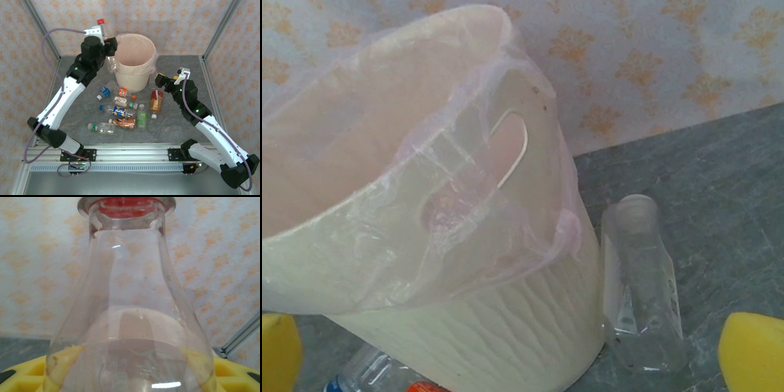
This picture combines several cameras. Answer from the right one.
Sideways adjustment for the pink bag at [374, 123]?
5.5 inches left
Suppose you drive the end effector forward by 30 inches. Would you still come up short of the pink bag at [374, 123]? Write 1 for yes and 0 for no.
0
